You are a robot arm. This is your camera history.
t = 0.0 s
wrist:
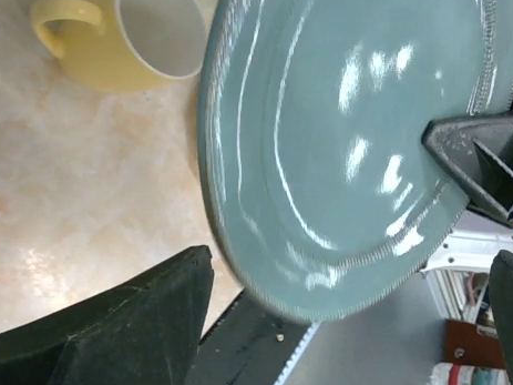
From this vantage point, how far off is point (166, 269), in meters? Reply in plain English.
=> 0.127 m, roughly.
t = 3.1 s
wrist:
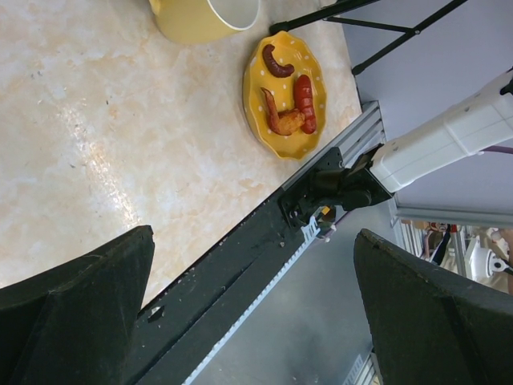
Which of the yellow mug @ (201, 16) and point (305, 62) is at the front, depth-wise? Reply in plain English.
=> The yellow mug @ (201, 16) is the nearer one.
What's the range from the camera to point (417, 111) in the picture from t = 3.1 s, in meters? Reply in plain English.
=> Close to 0.764 m.
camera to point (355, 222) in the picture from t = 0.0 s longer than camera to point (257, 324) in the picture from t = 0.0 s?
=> no
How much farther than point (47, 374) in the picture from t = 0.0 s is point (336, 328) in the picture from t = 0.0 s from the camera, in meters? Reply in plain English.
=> It's 0.587 m deeper.
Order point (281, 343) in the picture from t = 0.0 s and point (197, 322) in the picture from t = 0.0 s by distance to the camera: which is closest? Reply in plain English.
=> Point (197, 322) in the picture from t = 0.0 s, it seems.
